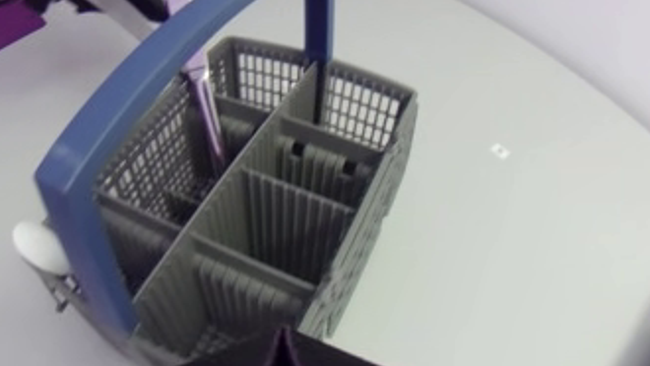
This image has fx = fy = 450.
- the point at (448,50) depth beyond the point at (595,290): 21.8cm
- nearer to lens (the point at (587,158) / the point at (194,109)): The point at (194,109)
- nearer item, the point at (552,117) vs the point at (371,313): The point at (371,313)
